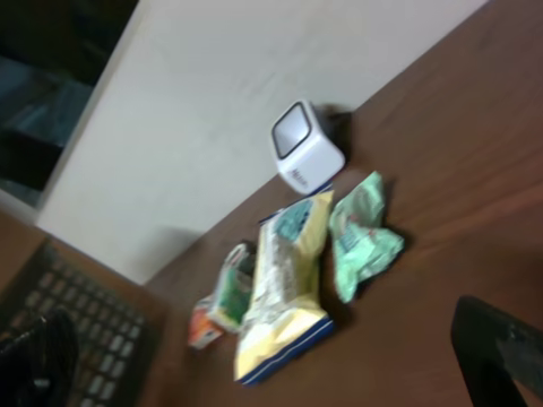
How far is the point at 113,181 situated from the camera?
821 millimetres

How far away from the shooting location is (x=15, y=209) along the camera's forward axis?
3.043ft

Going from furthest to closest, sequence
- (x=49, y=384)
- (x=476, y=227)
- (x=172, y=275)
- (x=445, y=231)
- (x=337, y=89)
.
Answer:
(x=172, y=275) → (x=337, y=89) → (x=445, y=231) → (x=476, y=227) → (x=49, y=384)

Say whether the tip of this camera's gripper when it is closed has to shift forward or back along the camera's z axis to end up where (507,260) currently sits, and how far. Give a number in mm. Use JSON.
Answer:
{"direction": "forward", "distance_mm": 156}

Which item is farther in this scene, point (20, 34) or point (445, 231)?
point (20, 34)

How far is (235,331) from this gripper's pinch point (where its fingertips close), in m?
0.40

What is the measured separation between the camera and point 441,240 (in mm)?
306

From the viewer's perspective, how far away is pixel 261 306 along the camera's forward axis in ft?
1.26

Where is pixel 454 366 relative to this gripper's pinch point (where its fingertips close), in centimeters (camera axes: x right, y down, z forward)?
(12.0, 7.0, 14.3)

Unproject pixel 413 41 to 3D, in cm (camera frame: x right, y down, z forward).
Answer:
(20.0, -22.9, 52.2)

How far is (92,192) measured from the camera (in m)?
0.86

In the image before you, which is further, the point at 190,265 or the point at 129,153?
the point at 190,265

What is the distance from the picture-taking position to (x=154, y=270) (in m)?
1.03

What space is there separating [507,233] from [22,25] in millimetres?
784

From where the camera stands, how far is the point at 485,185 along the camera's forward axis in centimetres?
30.3

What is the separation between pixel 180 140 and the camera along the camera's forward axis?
709 millimetres

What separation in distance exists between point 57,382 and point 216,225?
772mm

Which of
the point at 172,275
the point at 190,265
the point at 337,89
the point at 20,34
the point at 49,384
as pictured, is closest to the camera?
the point at 49,384

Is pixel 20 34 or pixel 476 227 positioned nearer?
pixel 476 227

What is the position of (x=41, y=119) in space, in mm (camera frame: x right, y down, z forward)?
(-487, -178, 752)

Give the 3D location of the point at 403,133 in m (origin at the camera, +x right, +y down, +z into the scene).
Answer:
(0.158, -0.084, 0.448)

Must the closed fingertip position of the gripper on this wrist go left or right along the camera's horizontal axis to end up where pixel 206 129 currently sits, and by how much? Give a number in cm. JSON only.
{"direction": "left", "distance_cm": 11.8}

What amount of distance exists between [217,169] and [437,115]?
43.9 centimetres

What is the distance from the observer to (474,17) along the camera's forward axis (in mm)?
475

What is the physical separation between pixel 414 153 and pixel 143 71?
468mm

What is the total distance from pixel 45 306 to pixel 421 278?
0.57 meters

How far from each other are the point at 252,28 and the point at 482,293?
18.43 inches
